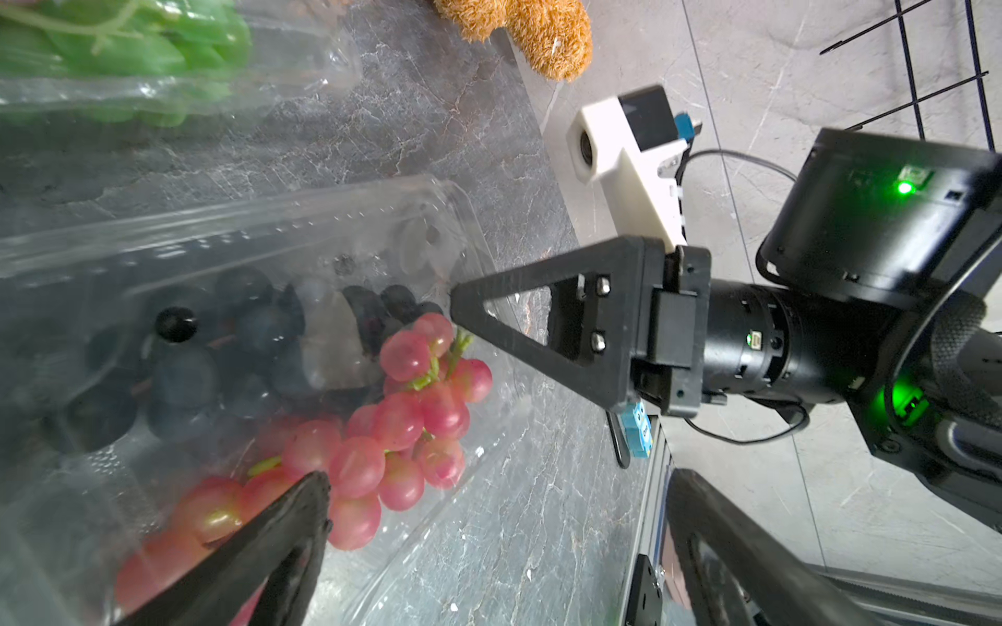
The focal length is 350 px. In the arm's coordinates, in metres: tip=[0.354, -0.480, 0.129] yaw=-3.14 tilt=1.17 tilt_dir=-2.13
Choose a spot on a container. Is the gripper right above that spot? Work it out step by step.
Container: pixel (102, 459)
Where the gripper would land: (371, 490)
Offset right in the image ≈ -0.068 m
Offset up in the image ≈ 0.009 m
Image right, in the arm's axes = (cos(yaw), sin(yaw)) = (cos(-3.14), sin(-3.14)) = (-1.000, -0.002)
Image up, in the arm's axes = (-sin(yaw), cos(yaw)) = (0.002, -1.000)
Move = offset right × image right + offset up × image up = -0.068 × (-1.000, -0.002) + 0.009 × (0.002, -1.000) = (0.068, -0.009) m
New position = tip + move = (0.354, -0.480) + (0.068, -0.009) = (0.422, -0.489) m
Distance to move = √(0.068² + (-0.009)²) = 0.069 m
Lined up (within 0.02 m)? 0.069 ≥ 0.02, so no
